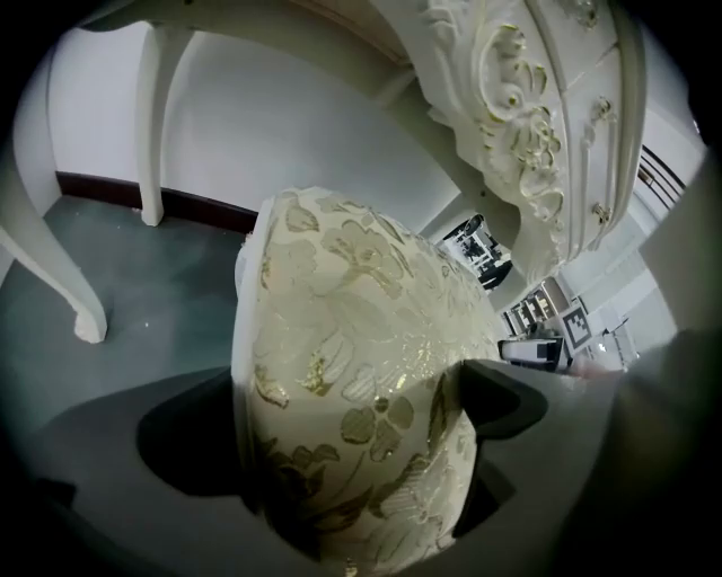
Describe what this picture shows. A gripper's dark jaws are on either side of a floral-patterned padded piece, next to ornate white furniture with curved legs and drawers.
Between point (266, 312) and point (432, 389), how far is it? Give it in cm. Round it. 10
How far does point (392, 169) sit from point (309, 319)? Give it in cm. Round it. 55
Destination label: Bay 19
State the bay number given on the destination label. Bay 19
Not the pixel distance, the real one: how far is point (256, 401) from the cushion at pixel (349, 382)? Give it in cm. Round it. 4
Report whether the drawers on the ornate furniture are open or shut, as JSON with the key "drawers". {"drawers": "shut"}
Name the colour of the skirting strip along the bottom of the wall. The skirting strip is dark reddish-brown.
